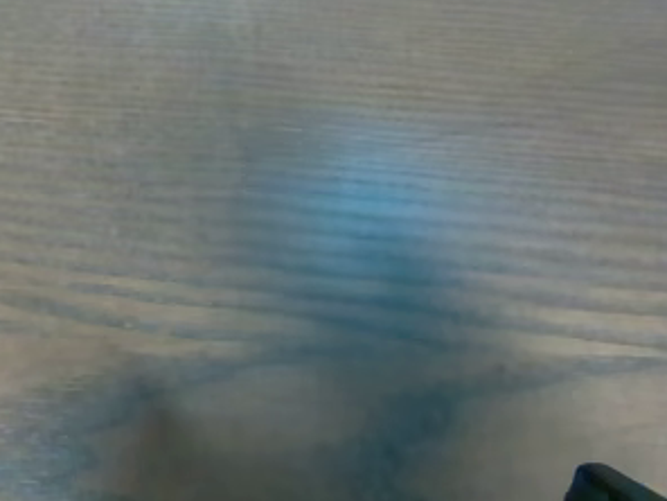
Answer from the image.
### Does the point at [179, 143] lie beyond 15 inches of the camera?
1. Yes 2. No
2

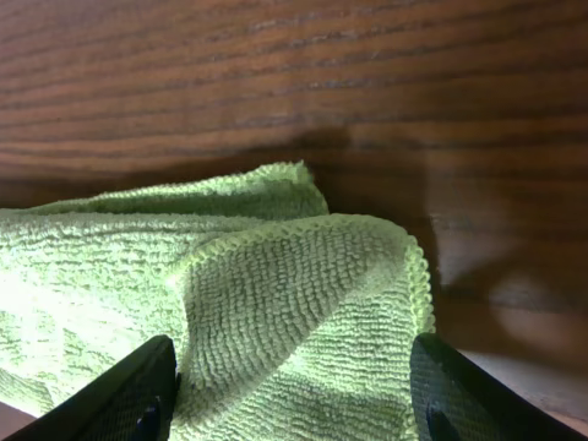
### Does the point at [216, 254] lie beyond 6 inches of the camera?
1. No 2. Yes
1

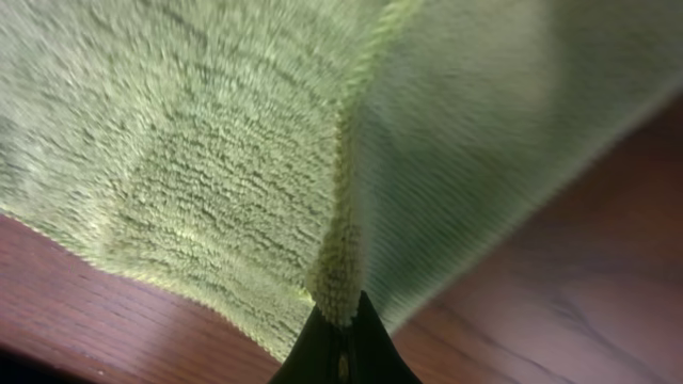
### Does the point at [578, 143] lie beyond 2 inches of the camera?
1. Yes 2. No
1

